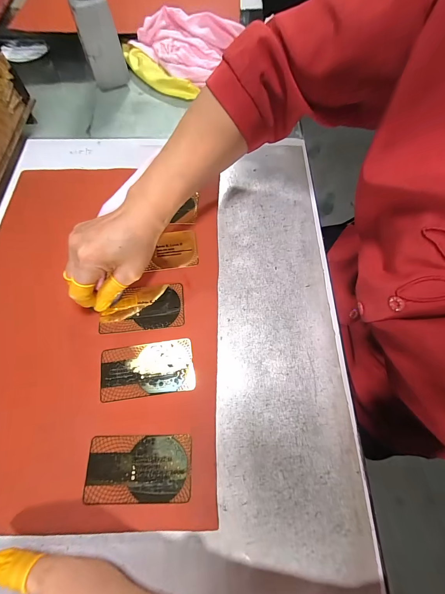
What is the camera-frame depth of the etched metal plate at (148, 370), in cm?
26.6
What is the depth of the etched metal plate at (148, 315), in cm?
29.3
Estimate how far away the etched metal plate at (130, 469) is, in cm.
23.3
